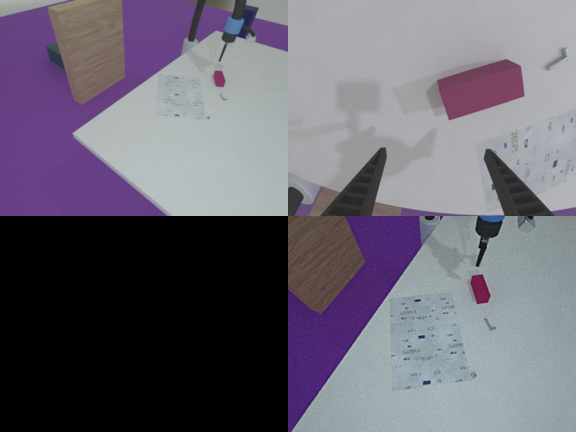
### How much distance separates the camera from point (485, 169)? Measure in m.
0.276 m

### How much distance separates the camera from point (401, 7)? Measure in m.
0.172 m

### How far into the scene is the block at (481, 88), counting from the camera? Measure in m.
0.176 m

